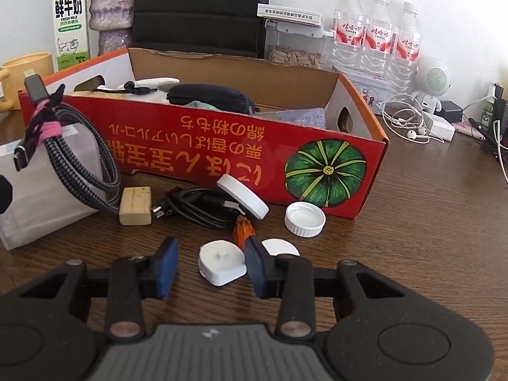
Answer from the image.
Hauling the small wooden block at x=134, y=211 over to the white bottle cap at x=305, y=220, which side of the small wooden block at x=134, y=211 is the leading side, left or right?
Right
If the white bottle cap at x=305, y=220 stays put and the small wooden block at x=134, y=211 is nudged sideways toward it, is the small wooden block at x=134, y=211 nudged right or left?
Right
